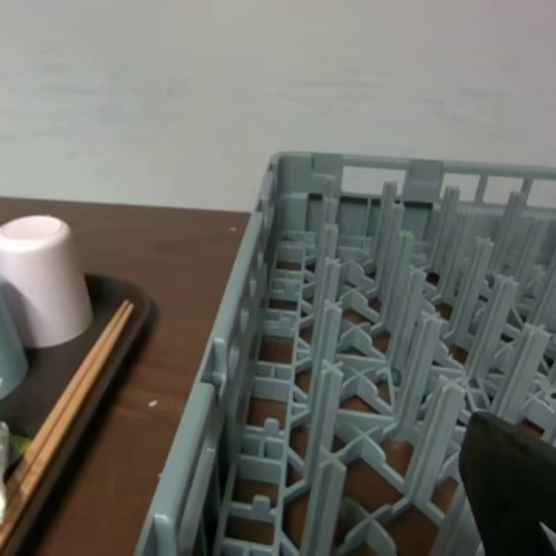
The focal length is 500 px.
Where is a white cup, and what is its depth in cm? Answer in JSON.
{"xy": [37, 264], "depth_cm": 35.9}
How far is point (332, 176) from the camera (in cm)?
47.3
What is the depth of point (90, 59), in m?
0.56
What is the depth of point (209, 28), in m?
0.53
